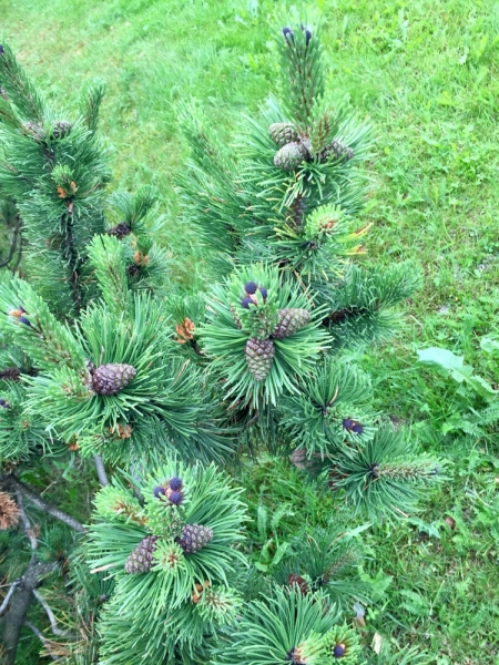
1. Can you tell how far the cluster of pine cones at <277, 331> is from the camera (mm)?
The camera is 674 mm from the cluster of pine cones at <277, 331>.
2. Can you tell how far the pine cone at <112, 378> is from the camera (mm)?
The camera is 670 mm from the pine cone at <112, 378>.
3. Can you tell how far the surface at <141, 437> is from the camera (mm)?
The camera is 729 mm from the surface at <141, 437>.
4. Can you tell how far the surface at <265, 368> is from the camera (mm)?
The camera is 664 mm from the surface at <265, 368>.
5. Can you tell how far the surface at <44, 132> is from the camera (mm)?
The camera is 891 mm from the surface at <44, 132>.
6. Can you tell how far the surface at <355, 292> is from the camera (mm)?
The camera is 781 mm from the surface at <355, 292>.
